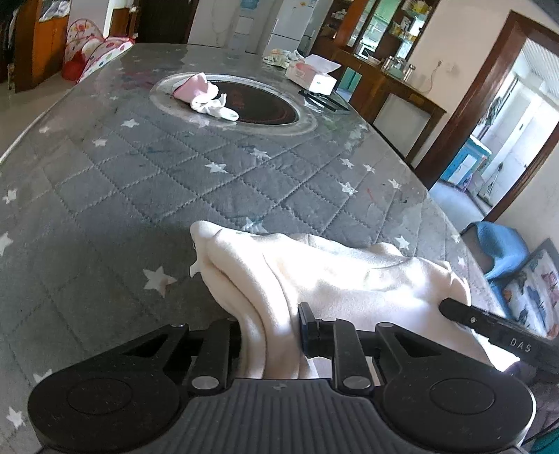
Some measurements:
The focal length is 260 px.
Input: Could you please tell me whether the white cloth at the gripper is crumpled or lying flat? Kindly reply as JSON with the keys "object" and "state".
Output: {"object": "white cloth", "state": "crumpled"}
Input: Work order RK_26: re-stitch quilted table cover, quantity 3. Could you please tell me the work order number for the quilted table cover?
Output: RK_26
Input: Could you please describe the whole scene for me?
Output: A black gripper holds a piece of cream-white fabric above a surface covered in grey quilted material with a pattern of white stars. Further back on the surface are a dark round area, a small pink and white cloth-like item and a white box. Wooden furniture, a doorway and a blue seat can be seen around the room.
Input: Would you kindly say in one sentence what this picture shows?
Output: The picture shows a black gripper grasping cream-white cloth over a grey, star-patterned quilted surface in an indoor room.
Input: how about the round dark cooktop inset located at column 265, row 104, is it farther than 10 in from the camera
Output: yes
